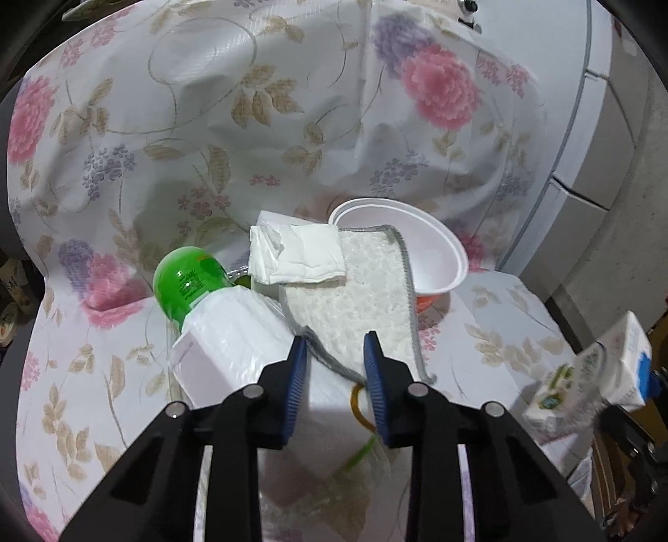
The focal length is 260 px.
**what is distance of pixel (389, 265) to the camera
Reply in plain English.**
About 20.1 centimetres.

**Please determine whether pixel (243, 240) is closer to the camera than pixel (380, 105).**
No.

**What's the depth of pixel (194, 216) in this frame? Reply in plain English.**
Close to 22.5 centimetres.

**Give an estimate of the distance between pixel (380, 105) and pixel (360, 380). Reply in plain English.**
Close to 24.8 centimetres.

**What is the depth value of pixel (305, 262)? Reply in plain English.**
Somewhere near 19.0 centimetres.

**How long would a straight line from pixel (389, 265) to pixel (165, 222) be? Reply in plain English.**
I'd say 21.7 centimetres.

